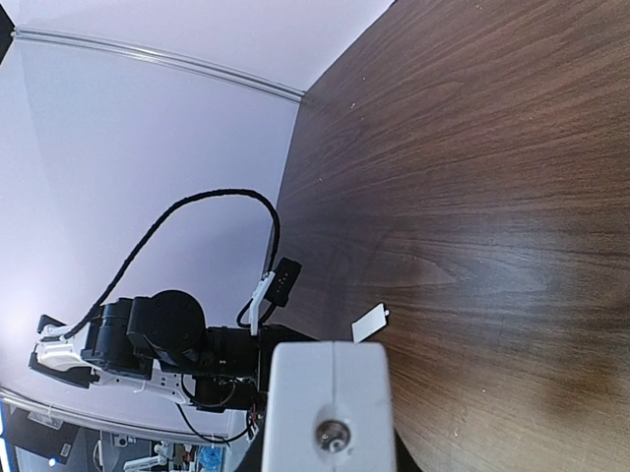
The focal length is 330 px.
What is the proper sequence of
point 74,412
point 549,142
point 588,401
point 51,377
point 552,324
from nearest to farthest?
point 588,401 < point 552,324 < point 549,142 < point 51,377 < point 74,412

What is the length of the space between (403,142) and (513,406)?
0.29 m

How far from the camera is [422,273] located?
0.940 feet

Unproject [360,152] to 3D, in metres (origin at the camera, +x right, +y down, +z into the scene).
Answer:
(0.058, -0.114, 0.458)

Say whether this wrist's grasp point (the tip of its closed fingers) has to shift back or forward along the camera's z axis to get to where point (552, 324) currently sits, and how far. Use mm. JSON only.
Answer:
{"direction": "forward", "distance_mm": 69}

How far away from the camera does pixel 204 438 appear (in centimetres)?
75.3

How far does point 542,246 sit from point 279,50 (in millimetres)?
755

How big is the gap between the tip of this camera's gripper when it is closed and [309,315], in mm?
411

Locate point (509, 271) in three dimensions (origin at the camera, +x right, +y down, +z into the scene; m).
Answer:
(0.130, 0.026, 0.202)

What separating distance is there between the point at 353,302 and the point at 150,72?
82.6cm

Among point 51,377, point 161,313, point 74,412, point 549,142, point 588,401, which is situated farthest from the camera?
point 74,412

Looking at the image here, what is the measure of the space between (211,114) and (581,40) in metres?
0.84

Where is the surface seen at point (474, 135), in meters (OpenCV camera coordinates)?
(0.133, -0.085, 0.257)

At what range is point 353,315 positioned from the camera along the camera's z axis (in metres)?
0.38

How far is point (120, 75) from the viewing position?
2.410 ft

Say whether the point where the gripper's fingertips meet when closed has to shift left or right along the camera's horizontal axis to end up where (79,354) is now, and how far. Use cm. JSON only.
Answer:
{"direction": "left", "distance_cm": 27.9}

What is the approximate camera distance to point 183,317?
0.871 feet

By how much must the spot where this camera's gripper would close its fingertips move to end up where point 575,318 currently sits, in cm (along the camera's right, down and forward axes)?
(14.5, -0.6, 5.6)

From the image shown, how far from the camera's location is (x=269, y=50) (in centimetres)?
73.3

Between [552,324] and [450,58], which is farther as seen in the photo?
[450,58]

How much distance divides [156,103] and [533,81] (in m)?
0.86

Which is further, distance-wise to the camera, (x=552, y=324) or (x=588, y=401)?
(x=552, y=324)

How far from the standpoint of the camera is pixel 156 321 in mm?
255

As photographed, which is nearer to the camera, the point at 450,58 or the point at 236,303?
the point at 450,58

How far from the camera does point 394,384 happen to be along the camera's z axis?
0.926 feet

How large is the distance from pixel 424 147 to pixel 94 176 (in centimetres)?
79.2

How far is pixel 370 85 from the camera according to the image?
47.7cm
